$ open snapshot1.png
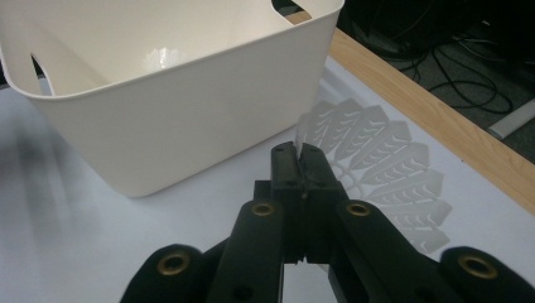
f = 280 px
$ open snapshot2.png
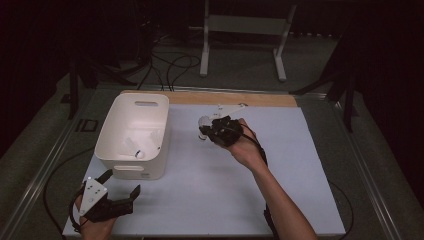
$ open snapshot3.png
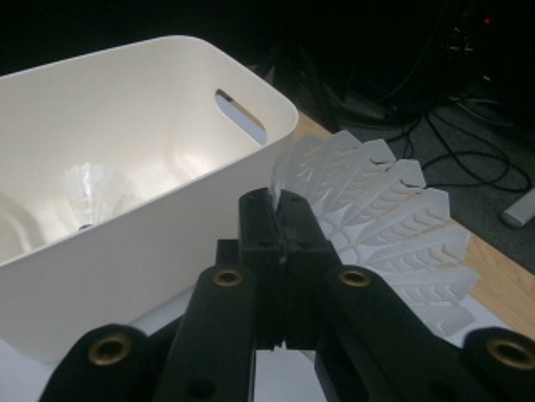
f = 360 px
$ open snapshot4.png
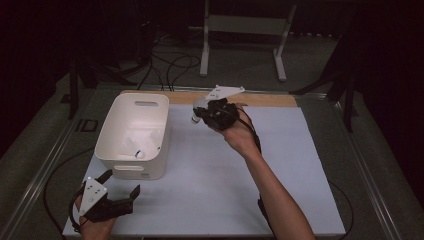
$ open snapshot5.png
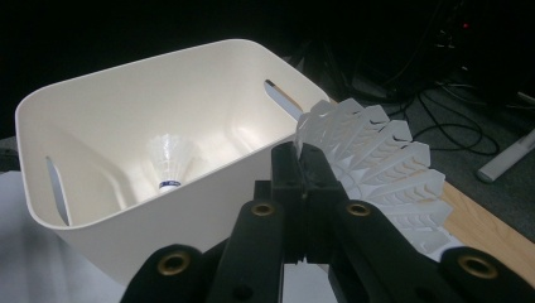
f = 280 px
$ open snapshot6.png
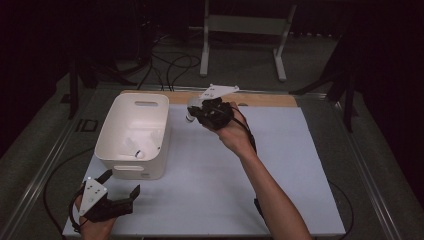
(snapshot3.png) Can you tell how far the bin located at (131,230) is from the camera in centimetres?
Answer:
roughly 20.9 centimeters
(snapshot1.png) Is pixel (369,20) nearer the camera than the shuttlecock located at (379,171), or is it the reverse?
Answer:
the shuttlecock located at (379,171)
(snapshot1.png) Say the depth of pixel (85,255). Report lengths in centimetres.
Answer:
roughly 24.4 centimeters
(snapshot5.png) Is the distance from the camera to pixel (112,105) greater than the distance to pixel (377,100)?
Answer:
no
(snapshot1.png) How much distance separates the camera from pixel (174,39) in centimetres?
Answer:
roughly 35.1 centimeters
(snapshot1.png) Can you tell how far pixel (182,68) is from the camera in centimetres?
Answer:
roughly 17.8 centimeters
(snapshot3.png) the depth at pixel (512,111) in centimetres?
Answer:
roughly 177.7 centimeters
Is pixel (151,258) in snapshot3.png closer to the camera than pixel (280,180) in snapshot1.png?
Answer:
no
